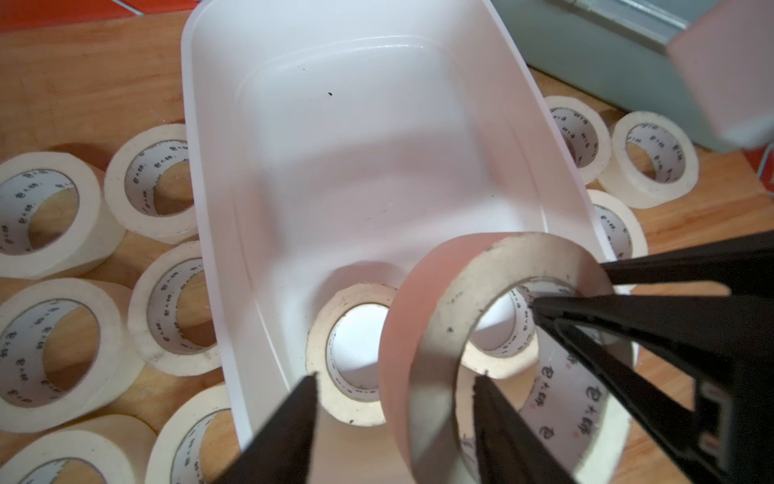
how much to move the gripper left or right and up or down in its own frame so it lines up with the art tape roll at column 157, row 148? Move the gripper 24.7 cm left and 3.5 cm up.
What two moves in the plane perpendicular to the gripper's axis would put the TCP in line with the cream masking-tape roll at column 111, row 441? Shift 22.4 cm left and 14.9 cm down.
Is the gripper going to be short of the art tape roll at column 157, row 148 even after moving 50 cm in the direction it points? no
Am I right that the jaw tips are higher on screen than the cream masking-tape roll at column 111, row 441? Yes.
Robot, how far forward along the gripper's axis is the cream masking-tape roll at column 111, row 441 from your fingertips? 6.2 cm from the fingertips.
